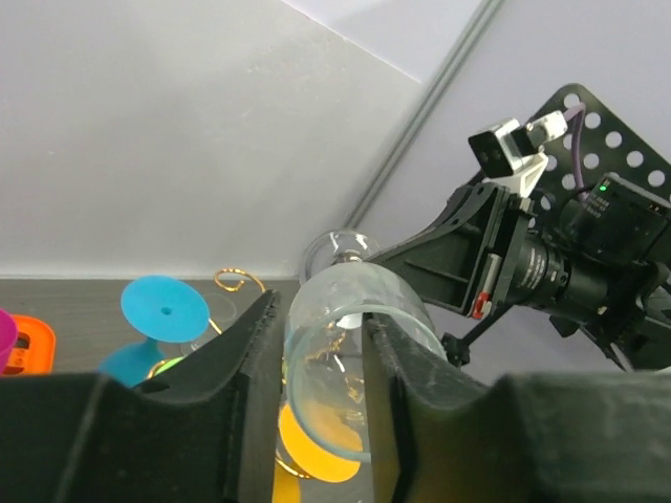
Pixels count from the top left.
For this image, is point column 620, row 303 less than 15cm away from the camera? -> no
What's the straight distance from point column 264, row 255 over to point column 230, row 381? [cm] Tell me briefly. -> Straight-line distance, point column 264, row 255 to point column 230, row 381: 105.1cm.
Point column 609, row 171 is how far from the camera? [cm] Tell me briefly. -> Measured from the camera, point column 609, row 171 is 69.0cm away.
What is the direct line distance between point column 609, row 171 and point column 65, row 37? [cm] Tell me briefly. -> Straight-line distance, point column 609, row 171 to point column 65, row 37: 80.2cm.
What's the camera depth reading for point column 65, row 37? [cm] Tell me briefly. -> The camera sees point column 65, row 37 at a depth of 59.7cm.
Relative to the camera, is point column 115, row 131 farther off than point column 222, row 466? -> yes
